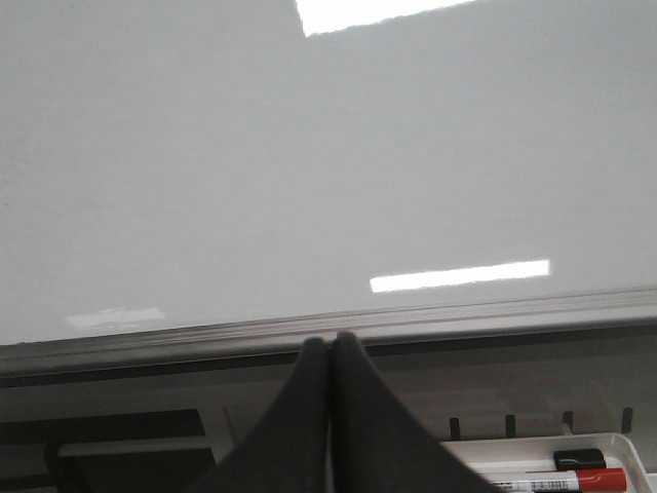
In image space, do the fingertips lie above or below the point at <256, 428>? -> Above
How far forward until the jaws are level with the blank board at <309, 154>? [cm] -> 22.0 cm
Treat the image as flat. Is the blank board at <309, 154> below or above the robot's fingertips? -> Above
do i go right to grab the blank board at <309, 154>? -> No
